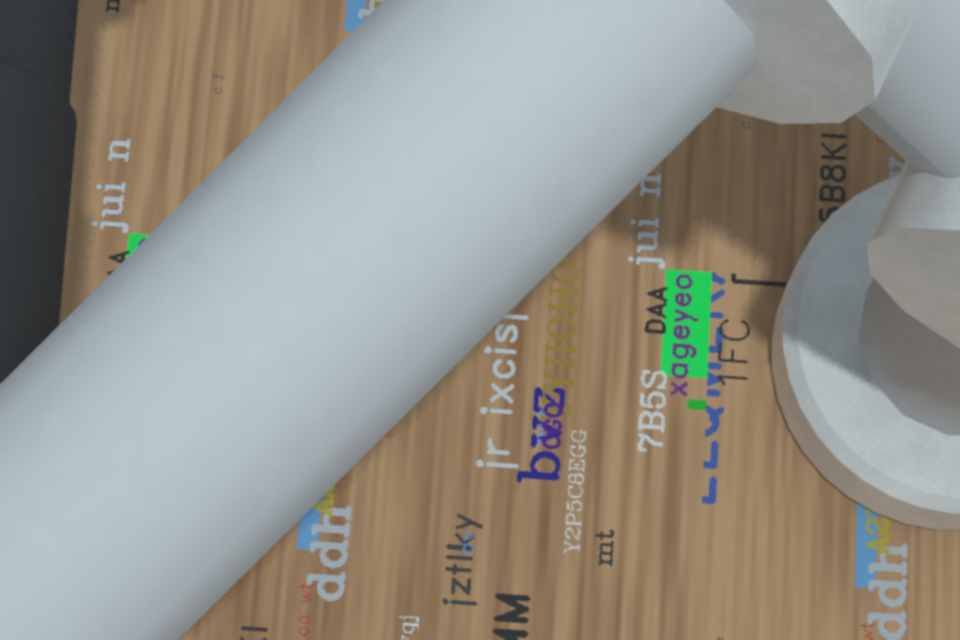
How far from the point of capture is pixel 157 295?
0.45 metres

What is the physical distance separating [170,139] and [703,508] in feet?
0.69

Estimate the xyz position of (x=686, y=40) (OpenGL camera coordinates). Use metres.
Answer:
(0.040, 0.054, -0.439)

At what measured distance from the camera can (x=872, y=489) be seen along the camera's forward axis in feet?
2.23

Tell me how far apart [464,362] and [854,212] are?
5.16 inches

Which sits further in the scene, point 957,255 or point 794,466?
point 794,466

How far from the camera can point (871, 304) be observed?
0.67 metres

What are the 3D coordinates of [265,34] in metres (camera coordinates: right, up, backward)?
(-0.071, 0.095, -0.748)

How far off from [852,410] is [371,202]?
0.28m

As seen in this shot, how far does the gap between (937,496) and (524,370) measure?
135mm

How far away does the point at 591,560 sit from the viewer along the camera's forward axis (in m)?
0.70

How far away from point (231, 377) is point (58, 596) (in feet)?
0.18

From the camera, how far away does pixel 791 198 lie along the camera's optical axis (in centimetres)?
73.3

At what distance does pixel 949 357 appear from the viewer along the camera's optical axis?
24.04 inches

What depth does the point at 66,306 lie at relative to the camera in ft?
2.37

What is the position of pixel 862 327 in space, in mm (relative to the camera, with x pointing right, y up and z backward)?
(115, -2, -678)

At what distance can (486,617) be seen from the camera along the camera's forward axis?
0.70 m

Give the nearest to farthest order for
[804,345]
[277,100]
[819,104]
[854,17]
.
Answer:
[854,17]
[819,104]
[804,345]
[277,100]

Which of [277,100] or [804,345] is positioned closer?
[804,345]

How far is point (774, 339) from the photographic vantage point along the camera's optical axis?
709mm

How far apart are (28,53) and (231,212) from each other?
0.09m

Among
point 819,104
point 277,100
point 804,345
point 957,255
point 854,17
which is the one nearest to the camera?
point 854,17
